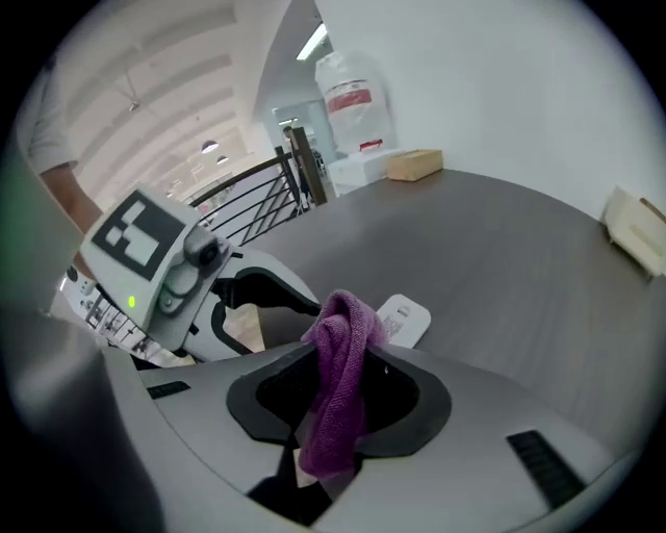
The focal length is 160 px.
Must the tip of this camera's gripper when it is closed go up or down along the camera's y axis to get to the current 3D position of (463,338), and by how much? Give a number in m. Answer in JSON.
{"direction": "down", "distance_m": 0.021}

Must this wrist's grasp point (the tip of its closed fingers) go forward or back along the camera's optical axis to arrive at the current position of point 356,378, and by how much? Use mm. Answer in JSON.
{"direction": "back", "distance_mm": 25}

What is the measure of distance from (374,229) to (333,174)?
0.578m

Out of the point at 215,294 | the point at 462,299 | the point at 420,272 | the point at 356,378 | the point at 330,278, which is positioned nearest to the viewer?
the point at 356,378

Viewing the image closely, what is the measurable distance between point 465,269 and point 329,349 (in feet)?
0.667

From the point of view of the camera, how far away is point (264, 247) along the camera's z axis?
0.391 meters

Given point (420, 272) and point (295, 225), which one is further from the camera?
point (295, 225)

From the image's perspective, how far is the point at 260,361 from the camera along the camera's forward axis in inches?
2.56

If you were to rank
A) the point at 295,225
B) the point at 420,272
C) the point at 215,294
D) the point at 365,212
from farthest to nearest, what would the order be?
the point at 295,225 → the point at 365,212 → the point at 420,272 → the point at 215,294

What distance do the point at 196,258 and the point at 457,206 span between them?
17.42 inches

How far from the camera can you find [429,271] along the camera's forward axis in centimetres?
19.6

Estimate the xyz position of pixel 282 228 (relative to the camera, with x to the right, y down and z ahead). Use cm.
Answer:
(-16.7, -10.7, 45.1)

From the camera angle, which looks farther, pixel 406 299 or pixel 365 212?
pixel 365 212

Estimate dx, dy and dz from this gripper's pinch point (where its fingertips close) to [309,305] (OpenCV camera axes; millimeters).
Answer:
(-21, -11, 46)

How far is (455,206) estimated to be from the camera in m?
0.296

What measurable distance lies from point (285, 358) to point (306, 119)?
4543mm

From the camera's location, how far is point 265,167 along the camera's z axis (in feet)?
4.825

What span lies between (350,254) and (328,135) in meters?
3.967

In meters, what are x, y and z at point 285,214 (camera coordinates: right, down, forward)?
(-0.764, -0.716, 2.174)

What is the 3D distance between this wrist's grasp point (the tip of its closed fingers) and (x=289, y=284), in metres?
0.069

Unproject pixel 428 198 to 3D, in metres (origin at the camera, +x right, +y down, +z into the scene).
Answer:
(0.231, -0.168, 0.353)

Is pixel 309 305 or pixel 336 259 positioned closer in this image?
pixel 309 305

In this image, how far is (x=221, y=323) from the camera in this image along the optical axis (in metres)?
0.102

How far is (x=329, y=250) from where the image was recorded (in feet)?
0.967

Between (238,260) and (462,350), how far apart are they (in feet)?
0.754

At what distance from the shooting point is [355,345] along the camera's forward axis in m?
0.089

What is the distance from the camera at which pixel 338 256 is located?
0.892 ft
